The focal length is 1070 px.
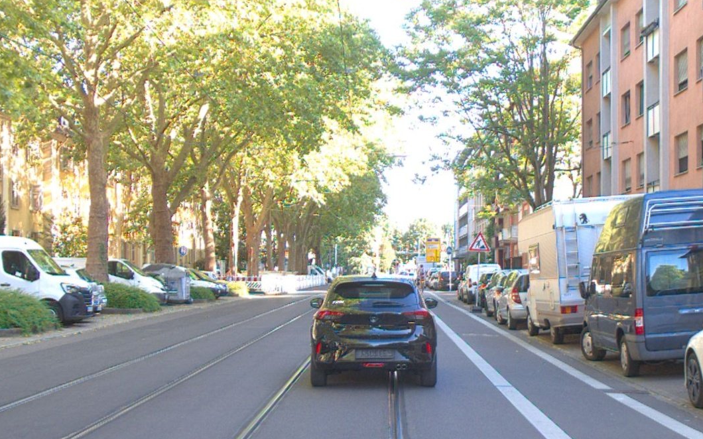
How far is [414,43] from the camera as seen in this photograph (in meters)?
55.6

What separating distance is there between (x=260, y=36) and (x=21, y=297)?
18039 millimetres

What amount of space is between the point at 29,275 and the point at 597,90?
1310 inches

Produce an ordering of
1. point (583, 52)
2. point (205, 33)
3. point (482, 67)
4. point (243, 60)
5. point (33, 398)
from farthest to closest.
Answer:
1. point (583, 52)
2. point (482, 67)
3. point (243, 60)
4. point (205, 33)
5. point (33, 398)

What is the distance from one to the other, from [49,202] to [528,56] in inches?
1321

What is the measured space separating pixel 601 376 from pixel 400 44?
45.8 metres

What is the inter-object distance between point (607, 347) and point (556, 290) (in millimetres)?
3576

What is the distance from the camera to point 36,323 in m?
27.2

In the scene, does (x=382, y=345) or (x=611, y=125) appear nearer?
(x=382, y=345)

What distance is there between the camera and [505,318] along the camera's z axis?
3183cm

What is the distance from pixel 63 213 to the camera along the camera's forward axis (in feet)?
247

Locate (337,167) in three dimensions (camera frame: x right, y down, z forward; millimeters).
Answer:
(-967, -3483, 76203)

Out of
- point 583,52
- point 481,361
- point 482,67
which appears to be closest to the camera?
point 481,361

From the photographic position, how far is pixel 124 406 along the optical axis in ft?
40.5

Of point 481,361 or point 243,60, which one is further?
point 243,60

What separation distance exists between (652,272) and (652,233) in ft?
1.78

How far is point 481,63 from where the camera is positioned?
52.9 metres

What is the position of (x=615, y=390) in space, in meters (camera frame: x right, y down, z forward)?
(3.53, 2.18, 14.06)

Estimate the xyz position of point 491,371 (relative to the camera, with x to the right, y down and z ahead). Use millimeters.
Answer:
(2168, 2250, 16461)

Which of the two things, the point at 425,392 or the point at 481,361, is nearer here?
the point at 425,392

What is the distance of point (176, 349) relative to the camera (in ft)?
69.3

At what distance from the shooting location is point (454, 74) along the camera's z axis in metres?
56.0

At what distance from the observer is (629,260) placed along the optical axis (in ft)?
53.6
